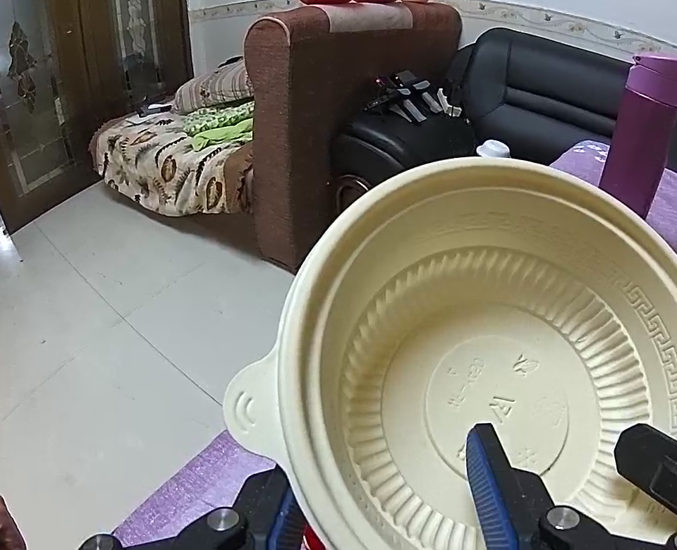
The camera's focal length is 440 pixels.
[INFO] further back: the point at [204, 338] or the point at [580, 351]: the point at [204, 338]
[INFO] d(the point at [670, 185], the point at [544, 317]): 24 inches
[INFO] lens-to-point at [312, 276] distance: 4 inches
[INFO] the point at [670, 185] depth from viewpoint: 21 inches
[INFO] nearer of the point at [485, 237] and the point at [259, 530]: the point at [259, 530]
